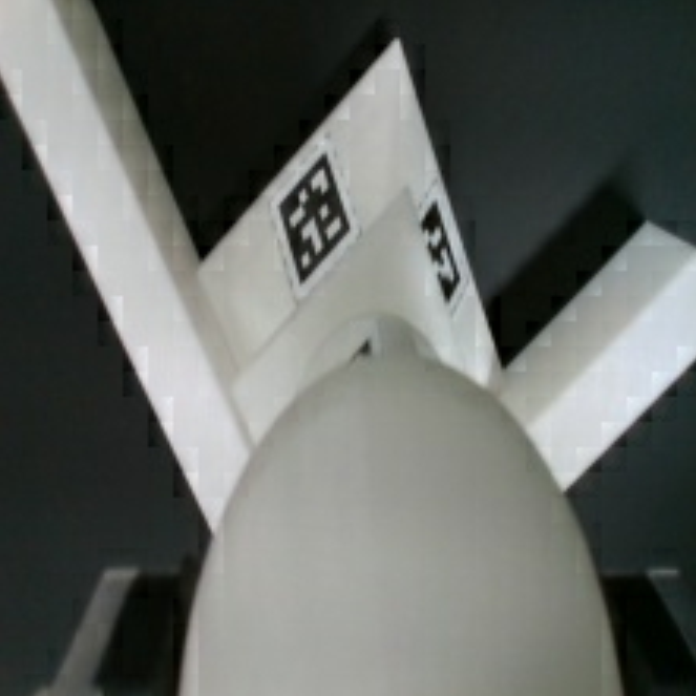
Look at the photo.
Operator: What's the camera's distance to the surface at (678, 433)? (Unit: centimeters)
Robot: It's about 21.1 centimetres away.
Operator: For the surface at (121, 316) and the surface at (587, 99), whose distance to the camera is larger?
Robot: My answer is the surface at (587, 99).
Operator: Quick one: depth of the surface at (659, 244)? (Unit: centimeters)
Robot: The camera is 18.1 centimetres from the surface at (659, 244).
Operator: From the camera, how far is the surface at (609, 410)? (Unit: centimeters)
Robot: The surface at (609, 410) sits about 17.2 centimetres away.
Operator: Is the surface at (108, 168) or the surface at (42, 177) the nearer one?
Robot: The surface at (108, 168) is closer.
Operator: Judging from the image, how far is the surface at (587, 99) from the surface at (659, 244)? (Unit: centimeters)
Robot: They're about 4.0 centimetres apart.
